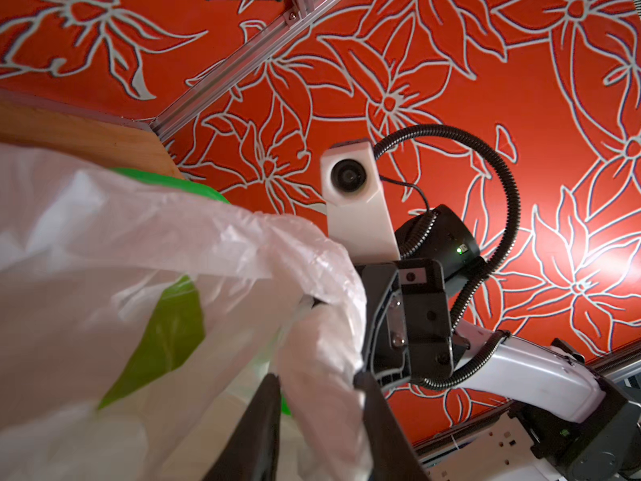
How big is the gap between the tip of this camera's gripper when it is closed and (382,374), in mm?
62

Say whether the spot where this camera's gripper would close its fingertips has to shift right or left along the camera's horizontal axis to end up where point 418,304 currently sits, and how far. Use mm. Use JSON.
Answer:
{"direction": "right", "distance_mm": 68}

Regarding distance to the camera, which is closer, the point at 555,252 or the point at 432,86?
the point at 432,86

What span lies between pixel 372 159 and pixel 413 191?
489mm

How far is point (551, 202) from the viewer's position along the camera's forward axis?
0.589 metres

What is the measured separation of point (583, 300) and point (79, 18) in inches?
40.42

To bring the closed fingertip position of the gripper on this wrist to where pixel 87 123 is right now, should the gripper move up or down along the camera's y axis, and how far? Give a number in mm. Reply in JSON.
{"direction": "up", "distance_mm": 212}

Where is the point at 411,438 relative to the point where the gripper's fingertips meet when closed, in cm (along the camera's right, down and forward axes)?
(25.3, 46.6, 66.5)

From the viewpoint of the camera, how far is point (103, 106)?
45.3 cm

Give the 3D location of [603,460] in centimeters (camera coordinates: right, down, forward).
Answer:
(30.3, 22.0, 29.4)

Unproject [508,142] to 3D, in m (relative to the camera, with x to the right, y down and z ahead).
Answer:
(0.401, -0.196, 0.570)

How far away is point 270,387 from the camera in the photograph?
0.279 feet

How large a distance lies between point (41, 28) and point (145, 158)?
202 millimetres

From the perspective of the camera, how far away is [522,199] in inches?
23.31

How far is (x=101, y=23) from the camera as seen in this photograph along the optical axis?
0.332m

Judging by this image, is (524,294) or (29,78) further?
(524,294)

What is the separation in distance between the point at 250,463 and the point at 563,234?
0.781 meters

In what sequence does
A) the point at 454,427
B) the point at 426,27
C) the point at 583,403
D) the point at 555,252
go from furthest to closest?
the point at 454,427 → the point at 555,252 → the point at 426,27 → the point at 583,403

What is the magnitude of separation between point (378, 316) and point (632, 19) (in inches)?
31.62

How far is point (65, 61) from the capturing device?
0.345m

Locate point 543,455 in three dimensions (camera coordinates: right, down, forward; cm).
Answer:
(26.5, 23.9, 32.7)

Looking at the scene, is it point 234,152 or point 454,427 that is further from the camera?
point 454,427

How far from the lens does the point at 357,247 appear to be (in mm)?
184

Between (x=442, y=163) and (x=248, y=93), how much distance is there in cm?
45.3

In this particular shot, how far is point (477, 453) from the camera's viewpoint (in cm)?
38.8

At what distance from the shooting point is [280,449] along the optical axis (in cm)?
8.3

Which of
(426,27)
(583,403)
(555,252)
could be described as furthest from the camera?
(555,252)
